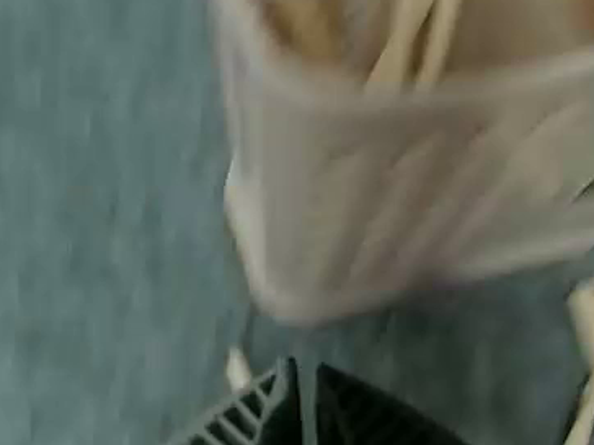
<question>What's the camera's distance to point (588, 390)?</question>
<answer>25.6 centimetres.</answer>
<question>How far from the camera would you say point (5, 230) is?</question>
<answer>29.5 centimetres from the camera.</answer>
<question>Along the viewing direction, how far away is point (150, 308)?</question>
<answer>Roughly 27.6 centimetres.</answer>
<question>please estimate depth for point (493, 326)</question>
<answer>The camera is 26.9 centimetres from point (493, 326).</answer>
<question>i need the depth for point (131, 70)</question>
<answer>Roughly 33.5 centimetres.</answer>
